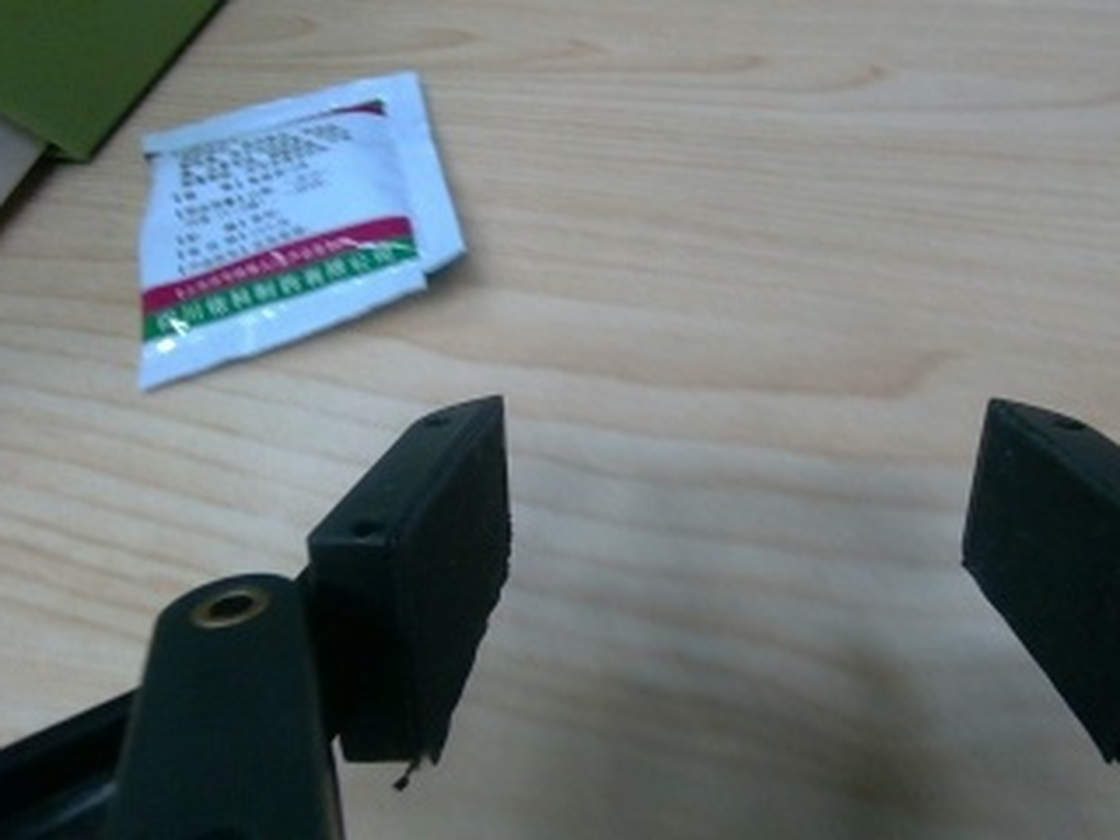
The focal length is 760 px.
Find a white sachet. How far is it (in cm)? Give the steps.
Pixel: (288, 229)
Opposite edges: (141, 265), (443, 174)
Apparent span = √((443 − 141)² + (265 − 174)²) = 315 px
True span ≈ 6.8 cm
Distance from the camera = focal length × true span / apparent span = 760 × 6.8 / 315 = 16.4 cm
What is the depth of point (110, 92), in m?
0.195
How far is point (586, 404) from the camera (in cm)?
14.8
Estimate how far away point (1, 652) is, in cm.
12.4
